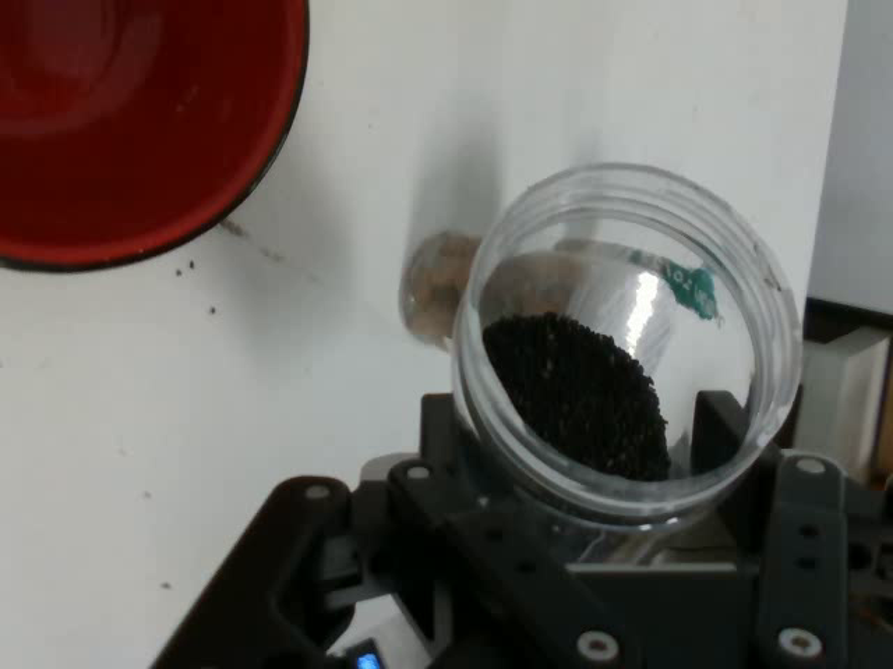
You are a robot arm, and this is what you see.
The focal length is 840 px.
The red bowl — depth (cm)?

29.6 cm

